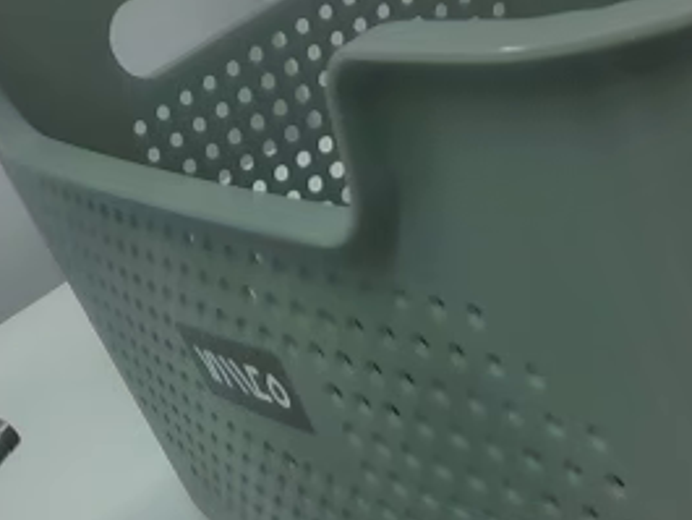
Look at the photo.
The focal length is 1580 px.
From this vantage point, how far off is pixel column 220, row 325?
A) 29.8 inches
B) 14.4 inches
B
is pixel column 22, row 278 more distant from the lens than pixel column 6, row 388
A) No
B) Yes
B
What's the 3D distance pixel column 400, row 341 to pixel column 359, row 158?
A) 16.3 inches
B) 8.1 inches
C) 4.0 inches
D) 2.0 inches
D
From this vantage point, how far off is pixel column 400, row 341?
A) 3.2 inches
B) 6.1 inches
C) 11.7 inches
C
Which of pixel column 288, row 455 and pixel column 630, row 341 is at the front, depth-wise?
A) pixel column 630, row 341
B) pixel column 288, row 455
A
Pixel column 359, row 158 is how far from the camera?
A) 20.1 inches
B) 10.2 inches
B
